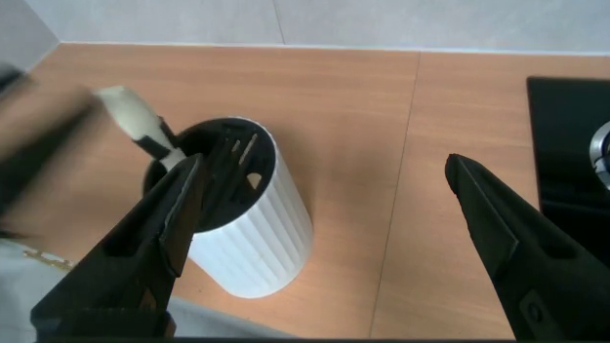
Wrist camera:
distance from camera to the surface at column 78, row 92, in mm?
903 mm
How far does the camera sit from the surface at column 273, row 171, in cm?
32.7 cm
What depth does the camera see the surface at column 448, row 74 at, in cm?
63.0 cm
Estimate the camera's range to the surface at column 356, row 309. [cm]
41.2 cm
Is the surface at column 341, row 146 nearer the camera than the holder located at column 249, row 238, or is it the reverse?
the holder located at column 249, row 238
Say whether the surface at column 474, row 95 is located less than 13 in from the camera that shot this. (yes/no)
no
